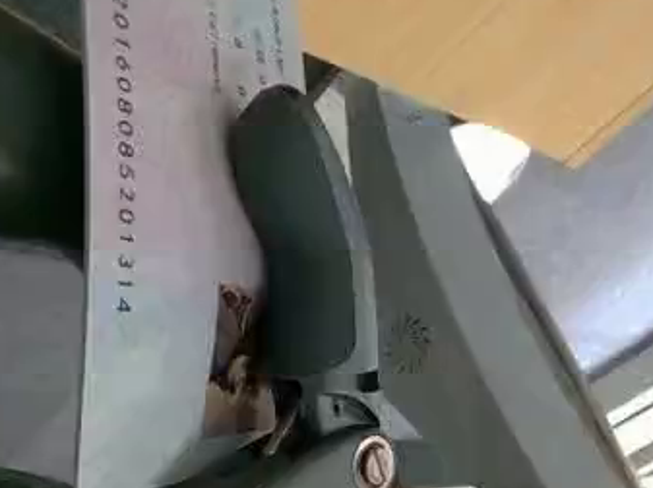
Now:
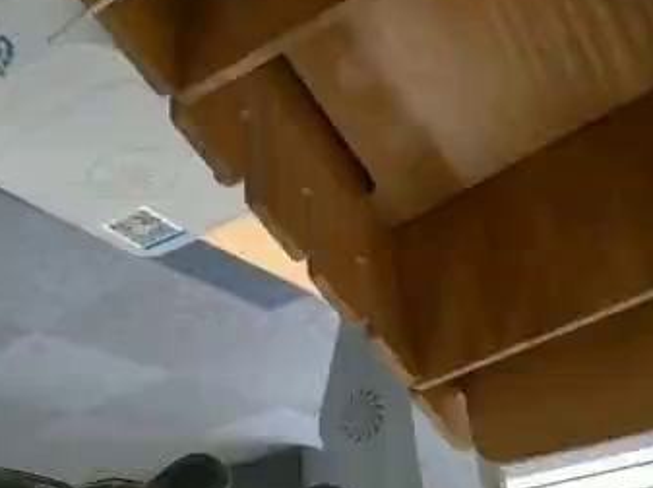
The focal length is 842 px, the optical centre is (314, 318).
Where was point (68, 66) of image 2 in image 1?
out of view
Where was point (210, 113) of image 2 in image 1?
out of view
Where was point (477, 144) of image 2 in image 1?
out of view
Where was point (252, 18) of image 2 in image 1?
out of view
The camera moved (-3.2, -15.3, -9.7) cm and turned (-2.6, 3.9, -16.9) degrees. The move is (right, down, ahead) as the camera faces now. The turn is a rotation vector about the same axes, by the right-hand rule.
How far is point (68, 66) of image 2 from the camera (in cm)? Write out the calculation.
Same point in image 1: out of view, so can't triangulate
Depth ≈ 23.8 cm
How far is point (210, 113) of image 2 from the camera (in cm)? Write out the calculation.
Same point in image 1: out of view, so can't triangulate
Depth ≈ 18.5 cm
